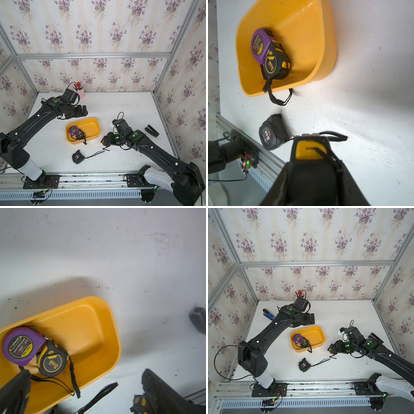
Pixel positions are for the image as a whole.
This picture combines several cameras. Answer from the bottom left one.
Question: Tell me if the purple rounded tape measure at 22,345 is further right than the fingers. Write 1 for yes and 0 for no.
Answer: 0

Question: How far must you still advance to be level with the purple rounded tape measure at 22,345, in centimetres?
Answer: 11.1 cm.

